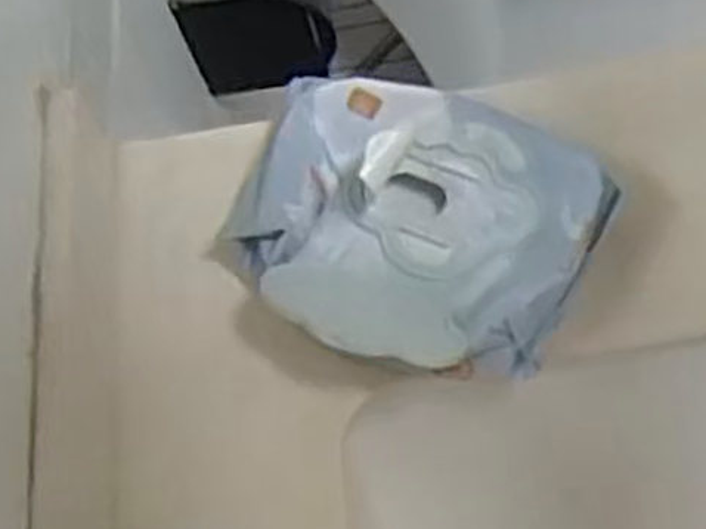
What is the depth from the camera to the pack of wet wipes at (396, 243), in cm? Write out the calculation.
Edge pixels: (257, 155), (570, 298)
Real size across the line of sight ~ 17.3 cm
Size in the image = sqrt((570 - 257)**2 + (298 - 155)**2) = 344 px
Focal length ~ 1180 px
Distance from the camera = focal length * real size / size in the image = 1180 * 17.3 / 344 = 59.3 cm
